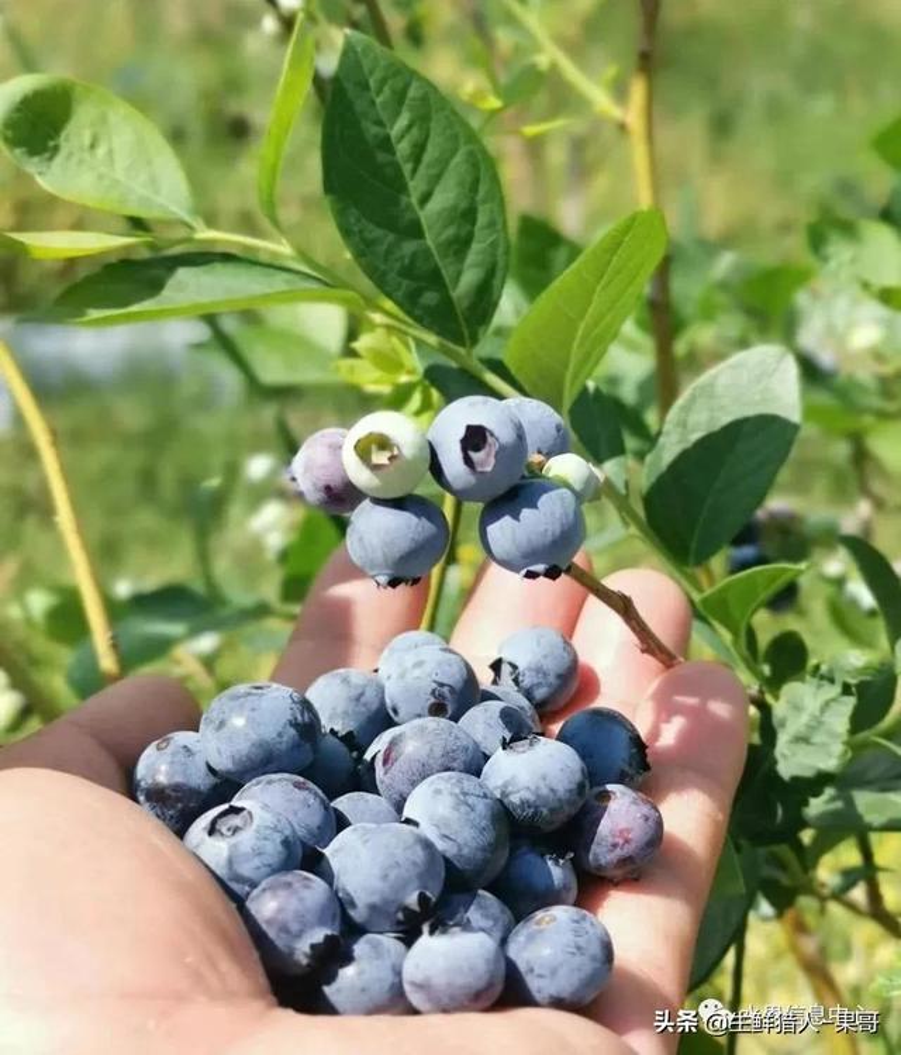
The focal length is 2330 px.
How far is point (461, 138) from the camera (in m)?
0.36
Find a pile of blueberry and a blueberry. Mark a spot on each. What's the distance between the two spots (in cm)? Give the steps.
Pile of blueberry: pixel (413, 826), depth ≈ 33.7 cm
Blueberry: pixel (385, 875), depth ≈ 32.4 cm
Offset in the image plane ≈ 0.6 cm
Depth offset = 33.7 - 32.4 = 1.3 cm
Distance = sqrt(offset in the image plane^2 + depth offset^2) = sqrt(0.6^2 + 1.3^2) = 1.4 cm
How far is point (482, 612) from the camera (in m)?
0.42
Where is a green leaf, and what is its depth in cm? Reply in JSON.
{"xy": [413, 193], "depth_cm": 35.7}
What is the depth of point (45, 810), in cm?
32.5
